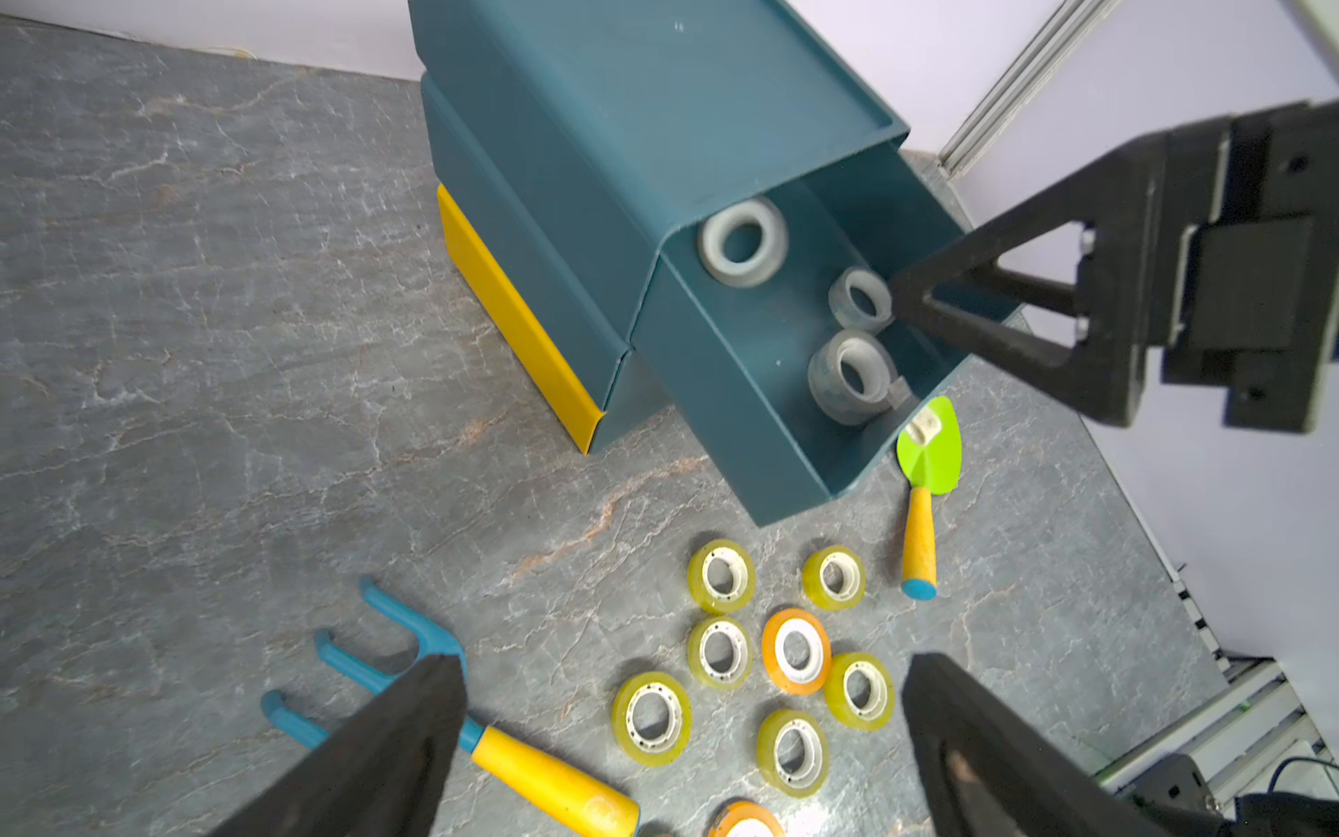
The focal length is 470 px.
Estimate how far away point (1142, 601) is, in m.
0.483
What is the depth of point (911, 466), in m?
0.458
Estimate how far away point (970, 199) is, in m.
0.773
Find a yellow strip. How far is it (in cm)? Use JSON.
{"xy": [569, 399], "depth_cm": 32.2}
